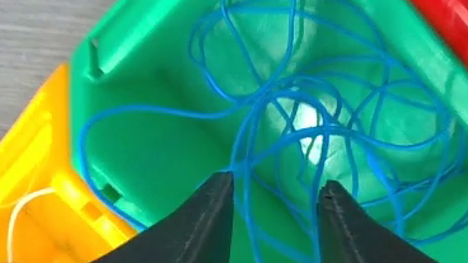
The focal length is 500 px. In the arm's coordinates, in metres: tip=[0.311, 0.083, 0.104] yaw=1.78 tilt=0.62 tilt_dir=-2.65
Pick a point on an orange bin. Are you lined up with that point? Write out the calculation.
Orange bin: at (24, 182)
Going straight down, the gripper lands at: (314, 114)
Error right in the picture ≈ -0.128 m
Error up in the picture ≈ -0.029 m
Picture right, in the arm's axes = (cos(yaw), sin(yaw)) = (cos(1.78), sin(1.78)) = (-0.208, 0.978)
Picture up, in the arm's axes = (-sin(yaw), cos(yaw)) = (-0.978, -0.208)
Move = error right × picture right + error up × picture up = -0.128 × (-0.208, 0.978) + (-0.029) × (-0.978, -0.208) = (0.055, -0.119) m
Target = tip + move = (0.311, 0.083) + (0.055, -0.119) = (0.366, -0.036) m
Distance to move = √(0.055² + (-0.119)²) = 0.131 m
Lined up (within 0.02 m)? 0.131 ≥ 0.02, so no
